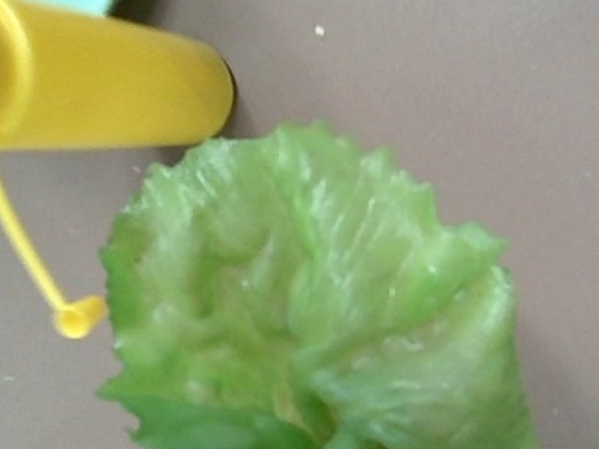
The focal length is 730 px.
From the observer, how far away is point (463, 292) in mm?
132

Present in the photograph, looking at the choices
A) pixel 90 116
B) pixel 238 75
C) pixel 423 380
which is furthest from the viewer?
pixel 238 75

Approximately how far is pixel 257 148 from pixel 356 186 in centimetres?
2.0

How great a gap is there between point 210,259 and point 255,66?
0.683 feet

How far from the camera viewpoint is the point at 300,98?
32.5 centimetres

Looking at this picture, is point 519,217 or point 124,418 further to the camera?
point 124,418

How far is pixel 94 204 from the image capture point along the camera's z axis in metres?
0.366

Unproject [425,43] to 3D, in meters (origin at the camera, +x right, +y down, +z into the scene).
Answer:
(0.054, -0.076, 0.304)

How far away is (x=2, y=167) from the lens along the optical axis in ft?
1.245

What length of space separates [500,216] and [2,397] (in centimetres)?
27.6

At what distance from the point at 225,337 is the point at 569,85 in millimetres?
210

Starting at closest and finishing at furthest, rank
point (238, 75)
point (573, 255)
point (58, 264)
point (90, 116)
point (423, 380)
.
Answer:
point (423, 380) → point (90, 116) → point (573, 255) → point (238, 75) → point (58, 264)

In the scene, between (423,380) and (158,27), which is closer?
(423,380)

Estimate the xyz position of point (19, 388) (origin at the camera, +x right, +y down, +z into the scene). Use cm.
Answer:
(-14.4, 8.6, 39.6)

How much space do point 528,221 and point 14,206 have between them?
251mm

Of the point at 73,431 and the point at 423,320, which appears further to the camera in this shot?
the point at 73,431

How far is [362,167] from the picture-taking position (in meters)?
0.135

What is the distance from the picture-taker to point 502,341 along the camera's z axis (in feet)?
0.421

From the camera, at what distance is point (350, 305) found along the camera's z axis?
0.130 m

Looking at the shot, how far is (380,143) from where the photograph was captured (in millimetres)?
316

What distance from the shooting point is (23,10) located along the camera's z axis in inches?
8.43

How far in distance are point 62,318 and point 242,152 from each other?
0.101 m

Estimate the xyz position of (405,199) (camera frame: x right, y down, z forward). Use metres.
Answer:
(0.020, -0.005, 0.133)
